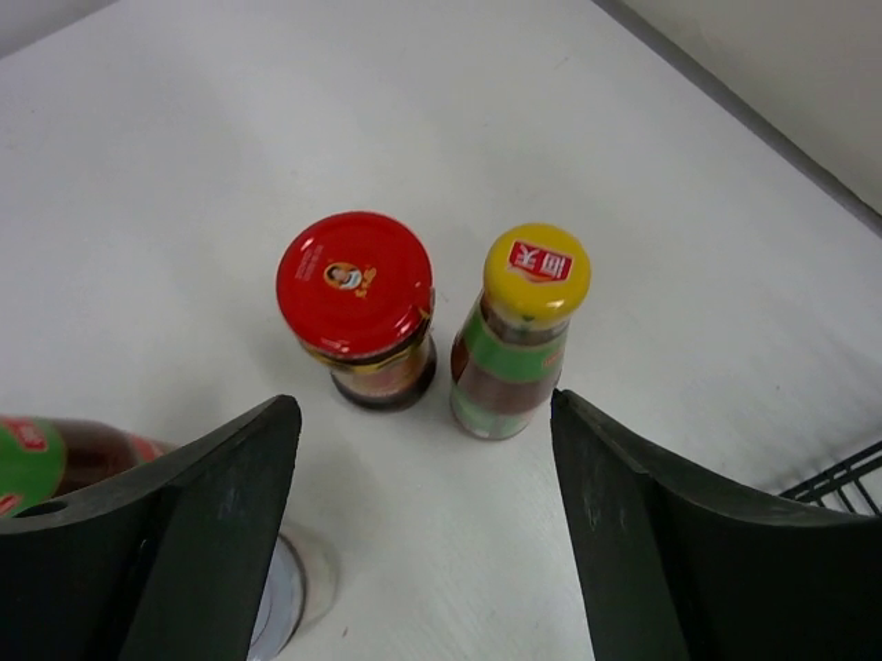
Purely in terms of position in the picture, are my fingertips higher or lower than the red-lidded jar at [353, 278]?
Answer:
Lower
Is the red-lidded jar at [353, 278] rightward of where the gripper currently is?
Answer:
No
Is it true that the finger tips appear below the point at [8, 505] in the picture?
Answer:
No
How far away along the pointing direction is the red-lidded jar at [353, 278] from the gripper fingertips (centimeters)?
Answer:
Approximately 8.0 cm
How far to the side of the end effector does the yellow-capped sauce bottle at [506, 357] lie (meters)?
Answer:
Right: 0.028 m
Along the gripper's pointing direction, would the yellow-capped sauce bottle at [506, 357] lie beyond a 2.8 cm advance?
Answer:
Yes
